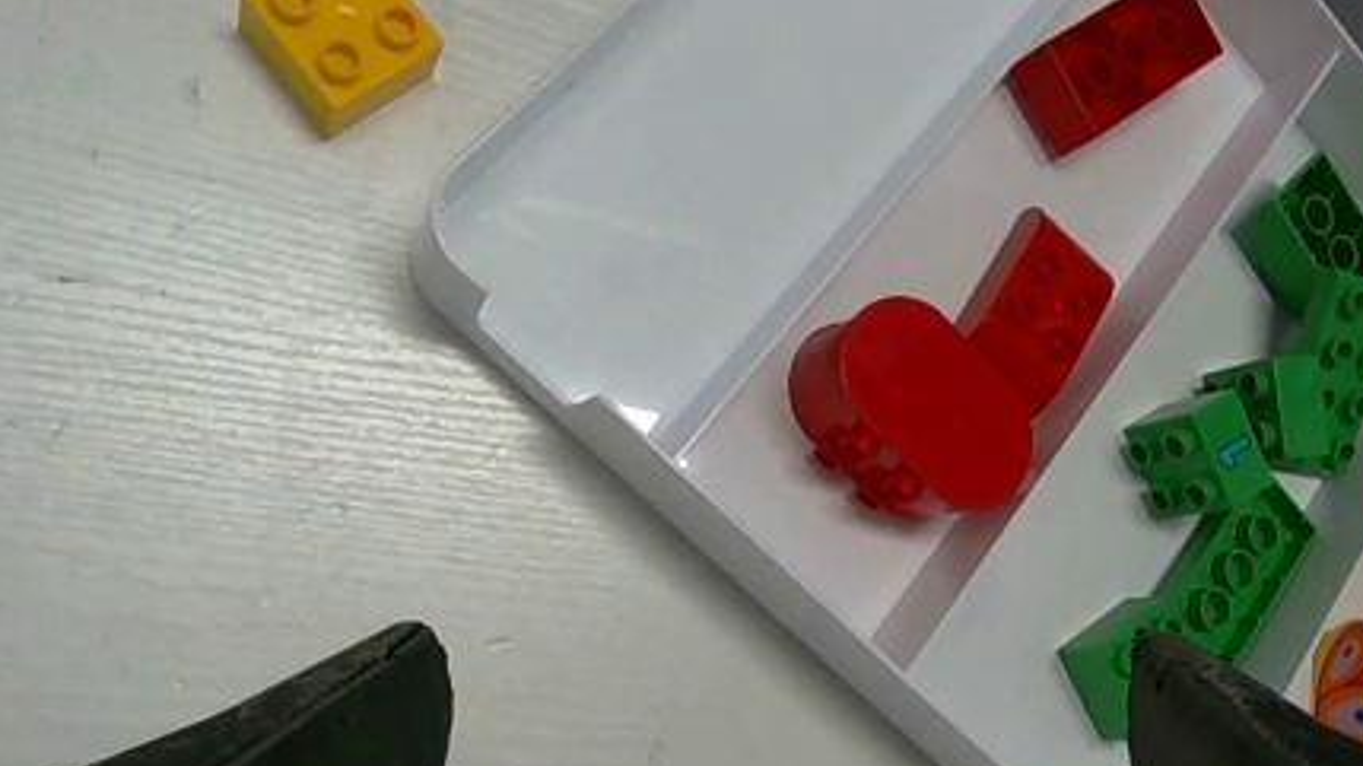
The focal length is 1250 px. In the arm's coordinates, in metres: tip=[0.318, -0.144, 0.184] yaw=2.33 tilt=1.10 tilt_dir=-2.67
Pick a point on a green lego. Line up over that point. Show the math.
Green lego: pixel (1193, 449)
Going straight down, the gripper lands at: (464, 675)
Offset right in the image ≈ 0.200 m
Offset up in the image ≈ 0.067 m
Image right, in the arm's axes = (cos(yaw), sin(yaw)) = (cos(2.33), sin(2.33)) = (-0.688, 0.725)
Image up, in the arm's axes = (-sin(yaw), cos(yaw)) = (-0.725, -0.688)
Move = offset right × image right + offset up × image up = 0.200 × (-0.688, 0.725) + 0.067 × (-0.725, -0.688) = (-0.186, 0.099) m
Goal = tip + move = (0.318, -0.144) + (-0.186, 0.099) = (0.132, -0.045) m
Distance to move = √((-0.186)² + 0.099²) = 0.211 m
Lined up to begin with (within 0.02 m)? 0.211 ≥ 0.02, so no
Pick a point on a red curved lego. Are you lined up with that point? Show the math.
Red curved lego: pixel (903, 408)
Going straight down, the gripper lands at: (464, 675)
Offset right in the image ≈ 0.099 m
Offset up in the image ≈ 0.068 m
Image right, in the arm's axes = (cos(yaw), sin(yaw)) = (cos(2.33), sin(2.33)) = (-0.688, 0.725)
Image up, in the arm's axes = (-sin(yaw), cos(yaw)) = (-0.725, -0.688)
Move = offset right × image right + offset up × image up = 0.099 × (-0.688, 0.725) + 0.068 × (-0.725, -0.688) = (-0.117, 0.025) m
Goal = tip + move = (0.318, -0.144) + (-0.117, 0.025) = (0.201, -0.119) m
Distance to move = √((-0.117)² + 0.025²) = 0.120 m
Lined up (within 0.02 m)? 0.120 ≥ 0.02, so no
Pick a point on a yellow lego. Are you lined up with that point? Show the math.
Yellow lego: pixel (338, 30)
Going straight down, the gripper lands at: (464, 675)
Offset right in the image ≈ -0.039 m
Offset up in the image ≈ 0.145 m
Image right, in the arm's axes = (cos(yaw), sin(yaw)) = (cos(2.33), sin(2.33)) = (-0.688, 0.725)
Image up, in the arm's axes = (-sin(yaw), cos(yaw)) = (-0.725, -0.688)
Move = offset right × image right + offset up × image up = -0.039 × (-0.688, 0.725) + 0.145 × (-0.725, -0.688) = (-0.078, -0.128) m
Goal = tip + move = (0.318, -0.144) + (-0.078, -0.128) = (0.240, -0.272) m
Distance to move = √((-0.078)² + (-0.128)²) = 0.150 m
Lined up (within 0.02 m)? 0.150 ≥ 0.02, so no
